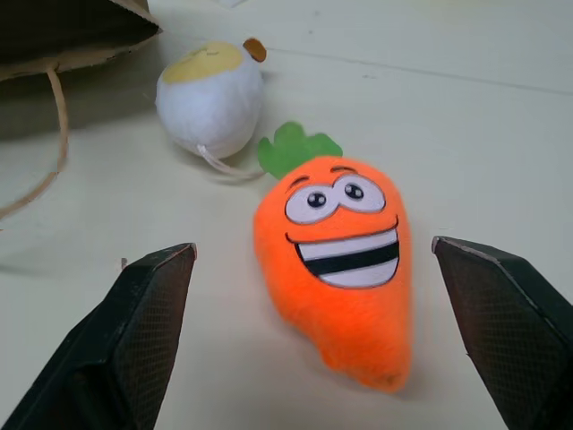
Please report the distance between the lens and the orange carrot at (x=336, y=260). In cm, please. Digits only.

13.5

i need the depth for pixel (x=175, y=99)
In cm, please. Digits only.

19.3

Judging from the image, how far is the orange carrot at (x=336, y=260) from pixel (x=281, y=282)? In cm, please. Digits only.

2.3

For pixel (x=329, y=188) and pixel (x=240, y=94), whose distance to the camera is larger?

pixel (x=240, y=94)

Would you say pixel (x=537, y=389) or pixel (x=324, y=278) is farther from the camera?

pixel (x=324, y=278)

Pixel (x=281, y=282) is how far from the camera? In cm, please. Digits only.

13.9

